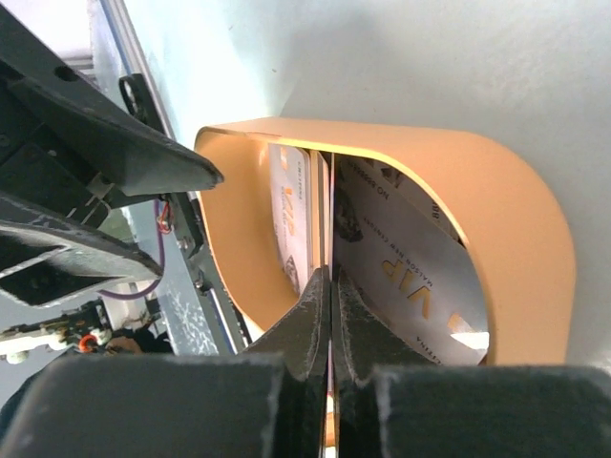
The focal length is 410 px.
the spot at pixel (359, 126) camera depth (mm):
143
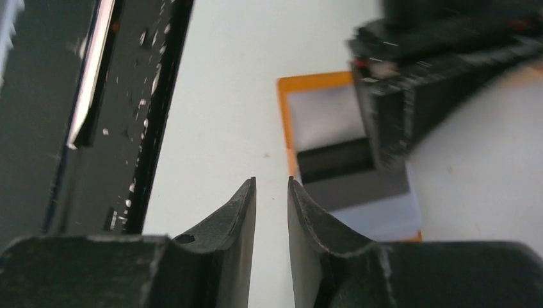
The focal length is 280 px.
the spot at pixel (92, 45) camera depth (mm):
224
